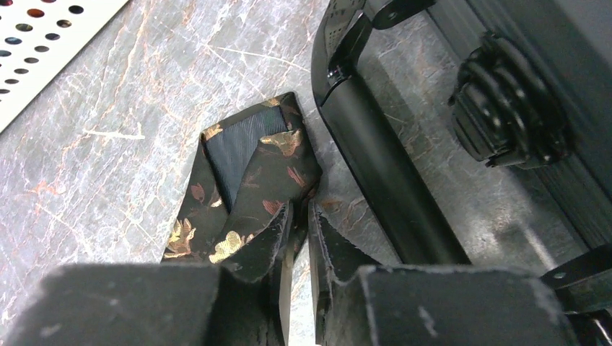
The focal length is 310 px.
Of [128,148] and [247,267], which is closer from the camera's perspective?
[247,267]

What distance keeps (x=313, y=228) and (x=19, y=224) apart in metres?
0.305

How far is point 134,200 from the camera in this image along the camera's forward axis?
0.211 metres

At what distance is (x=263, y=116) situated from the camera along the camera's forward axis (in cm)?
15.6

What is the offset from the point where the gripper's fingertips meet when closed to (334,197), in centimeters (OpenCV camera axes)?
(1.6, -0.6, 0.0)

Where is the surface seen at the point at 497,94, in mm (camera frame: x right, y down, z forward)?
(40, -16, 64)

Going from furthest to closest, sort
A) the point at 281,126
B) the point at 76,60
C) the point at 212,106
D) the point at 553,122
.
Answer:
the point at 76,60, the point at 212,106, the point at 281,126, the point at 553,122

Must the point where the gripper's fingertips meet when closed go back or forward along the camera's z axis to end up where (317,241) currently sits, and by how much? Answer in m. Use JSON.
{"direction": "back", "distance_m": 0.051}

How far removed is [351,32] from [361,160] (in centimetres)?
4.7

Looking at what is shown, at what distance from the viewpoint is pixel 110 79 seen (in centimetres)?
22.4

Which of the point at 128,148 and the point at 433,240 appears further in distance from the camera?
the point at 128,148

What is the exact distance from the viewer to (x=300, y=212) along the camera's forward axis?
0.480 ft

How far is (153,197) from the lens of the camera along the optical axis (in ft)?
0.667

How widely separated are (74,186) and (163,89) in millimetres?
117

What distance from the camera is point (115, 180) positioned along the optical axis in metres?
0.220

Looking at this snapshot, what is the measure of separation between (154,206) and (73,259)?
0.103m

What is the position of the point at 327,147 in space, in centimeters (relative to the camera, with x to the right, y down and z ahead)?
(1.1, -1.3, 15.2)

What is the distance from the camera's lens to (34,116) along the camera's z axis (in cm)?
26.7

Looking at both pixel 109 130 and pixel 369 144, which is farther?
pixel 109 130

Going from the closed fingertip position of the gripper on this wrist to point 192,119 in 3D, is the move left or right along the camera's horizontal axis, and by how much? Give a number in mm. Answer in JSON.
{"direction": "left", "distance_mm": 67}

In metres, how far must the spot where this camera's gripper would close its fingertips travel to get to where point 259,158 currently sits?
0.032

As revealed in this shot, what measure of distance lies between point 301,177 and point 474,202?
73mm

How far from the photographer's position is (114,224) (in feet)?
0.723

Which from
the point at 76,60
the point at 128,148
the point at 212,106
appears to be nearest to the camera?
the point at 212,106

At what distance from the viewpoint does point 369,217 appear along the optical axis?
14.2 centimetres

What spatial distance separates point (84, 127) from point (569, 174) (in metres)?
0.285

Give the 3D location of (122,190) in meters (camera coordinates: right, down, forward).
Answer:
(-0.127, 0.012, 0.217)
